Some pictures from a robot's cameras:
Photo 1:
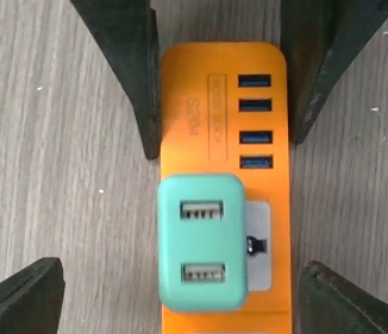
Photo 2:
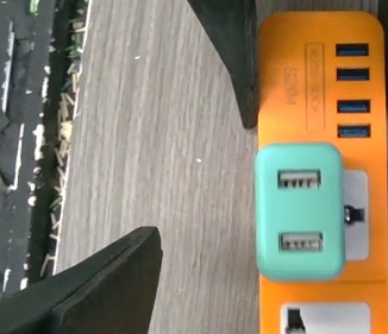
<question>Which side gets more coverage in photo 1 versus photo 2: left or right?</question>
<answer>right</answer>
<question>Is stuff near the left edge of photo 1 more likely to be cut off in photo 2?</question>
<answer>no</answer>
